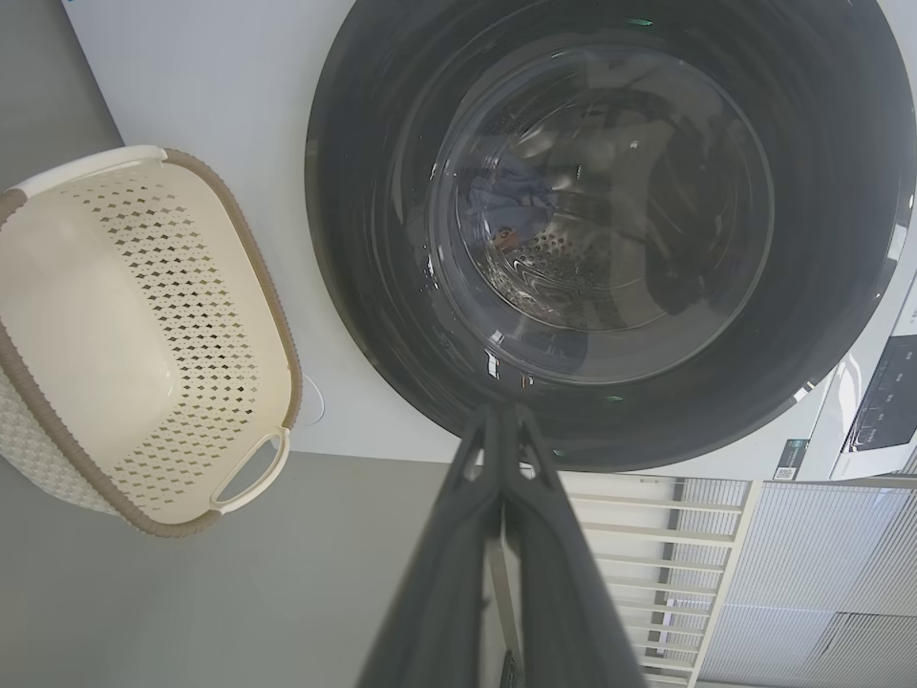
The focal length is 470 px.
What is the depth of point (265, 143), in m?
0.40
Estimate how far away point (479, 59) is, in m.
0.34
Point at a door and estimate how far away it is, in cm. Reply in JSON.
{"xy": [363, 191], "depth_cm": 37.1}
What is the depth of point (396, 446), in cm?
58.2
